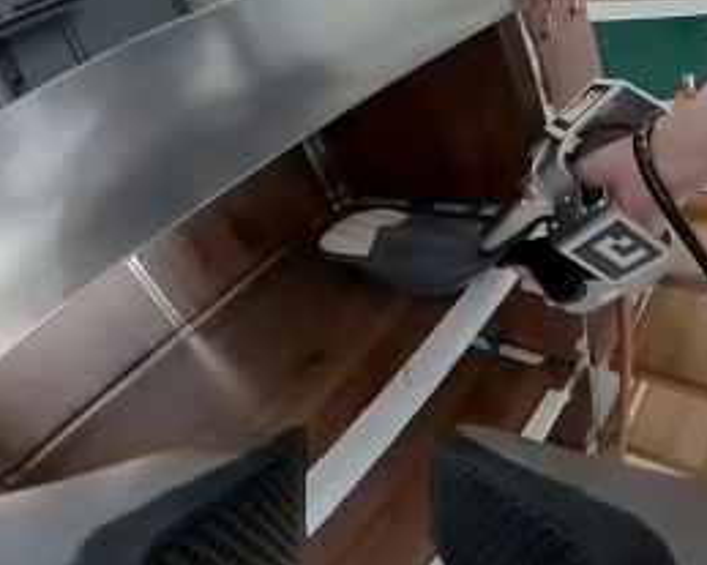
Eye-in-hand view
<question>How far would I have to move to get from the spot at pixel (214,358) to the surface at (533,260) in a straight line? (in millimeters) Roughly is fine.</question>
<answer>421 millimeters</answer>
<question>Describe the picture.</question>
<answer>A hand-operated gripper with a black-and-white marker holds a dark grey, slipper-like item inside a brown compartment, with another gripper's dark jaws in the foreground.</answer>
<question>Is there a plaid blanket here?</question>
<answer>No, there is no plaid blanket in view.</answer>
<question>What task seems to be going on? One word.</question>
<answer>Tidying</answer>
